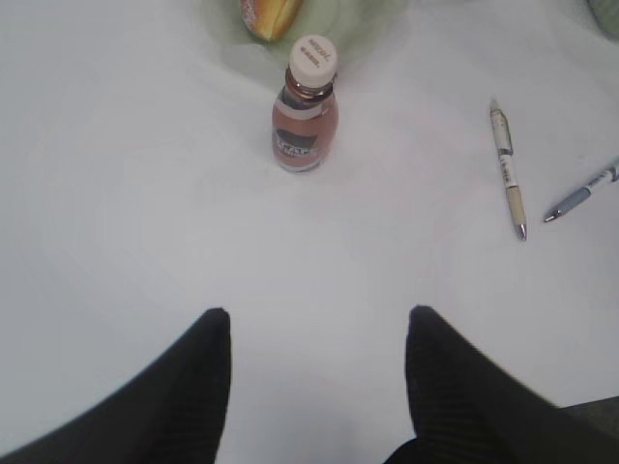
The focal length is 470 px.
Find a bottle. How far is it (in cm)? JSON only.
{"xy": [306, 105], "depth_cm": 35.4}
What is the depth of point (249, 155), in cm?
47.3
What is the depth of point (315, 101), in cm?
35.0
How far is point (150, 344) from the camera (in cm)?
42.5
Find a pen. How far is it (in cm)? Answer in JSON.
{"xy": [499, 121], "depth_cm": 49.8}
